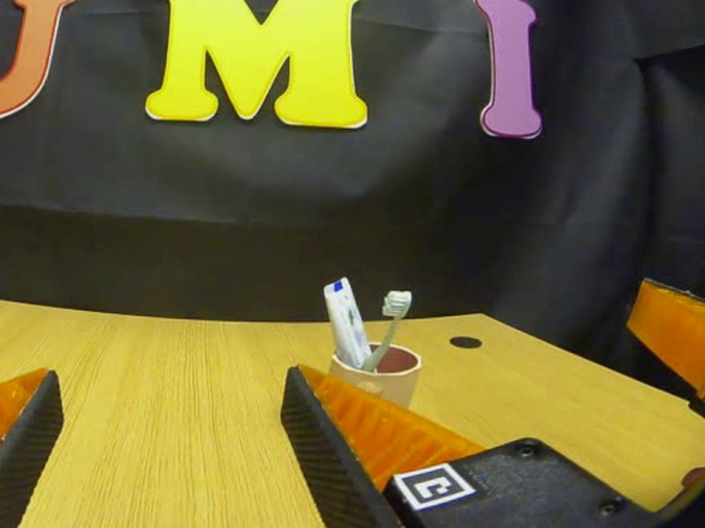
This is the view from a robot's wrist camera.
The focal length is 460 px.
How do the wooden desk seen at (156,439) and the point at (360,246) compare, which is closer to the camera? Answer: The wooden desk seen at (156,439).
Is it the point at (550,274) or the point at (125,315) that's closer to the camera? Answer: The point at (125,315).
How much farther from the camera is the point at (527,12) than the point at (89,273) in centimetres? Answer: 13.7 cm.
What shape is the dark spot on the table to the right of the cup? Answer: Round, seen as an oval
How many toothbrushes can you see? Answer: There is one toothbrush.
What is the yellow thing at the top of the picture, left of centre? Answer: A letter M
